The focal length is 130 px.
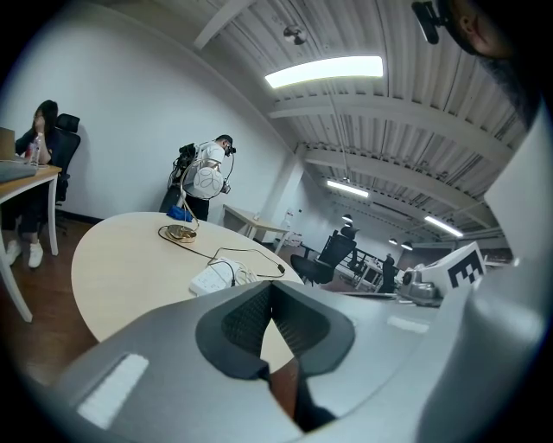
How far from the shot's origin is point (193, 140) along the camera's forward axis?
1.398 m

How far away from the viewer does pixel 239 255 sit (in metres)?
0.633

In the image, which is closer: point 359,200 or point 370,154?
point 370,154

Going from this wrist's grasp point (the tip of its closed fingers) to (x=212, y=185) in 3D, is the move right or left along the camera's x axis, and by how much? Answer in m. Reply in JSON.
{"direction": "left", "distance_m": 0.256}

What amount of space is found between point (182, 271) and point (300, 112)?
2371 mm

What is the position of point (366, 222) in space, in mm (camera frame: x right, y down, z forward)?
(3393, 110, 4244)

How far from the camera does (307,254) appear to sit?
1.839 meters

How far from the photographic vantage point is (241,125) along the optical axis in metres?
1.789

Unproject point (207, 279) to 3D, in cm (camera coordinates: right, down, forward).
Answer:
(-19.1, 16.9, 32.9)

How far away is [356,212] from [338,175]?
1.674 meters

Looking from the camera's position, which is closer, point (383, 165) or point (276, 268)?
point (276, 268)

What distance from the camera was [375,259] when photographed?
293.0 cm

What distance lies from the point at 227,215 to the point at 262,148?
1.438 metres

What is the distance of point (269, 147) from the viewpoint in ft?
7.926

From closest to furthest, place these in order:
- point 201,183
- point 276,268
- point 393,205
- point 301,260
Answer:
point 201,183
point 276,268
point 301,260
point 393,205

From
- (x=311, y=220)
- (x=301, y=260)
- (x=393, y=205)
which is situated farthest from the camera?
(x=311, y=220)

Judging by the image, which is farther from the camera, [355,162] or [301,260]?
[355,162]

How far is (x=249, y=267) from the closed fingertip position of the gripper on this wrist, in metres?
0.487

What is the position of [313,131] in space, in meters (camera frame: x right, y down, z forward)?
(0.812, -1.864, 2.404)

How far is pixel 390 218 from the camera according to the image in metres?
3.771

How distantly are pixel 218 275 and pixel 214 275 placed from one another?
12mm

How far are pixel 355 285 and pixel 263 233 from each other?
290.1cm

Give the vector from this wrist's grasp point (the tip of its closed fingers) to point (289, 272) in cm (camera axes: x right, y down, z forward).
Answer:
(6.8, 23.3, 56.1)

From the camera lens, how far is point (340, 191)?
427.8 centimetres

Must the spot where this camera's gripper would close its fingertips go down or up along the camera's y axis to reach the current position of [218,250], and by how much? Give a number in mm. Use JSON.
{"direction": "down", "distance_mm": 91}

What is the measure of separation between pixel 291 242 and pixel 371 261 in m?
2.376

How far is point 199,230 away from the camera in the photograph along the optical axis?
696 millimetres
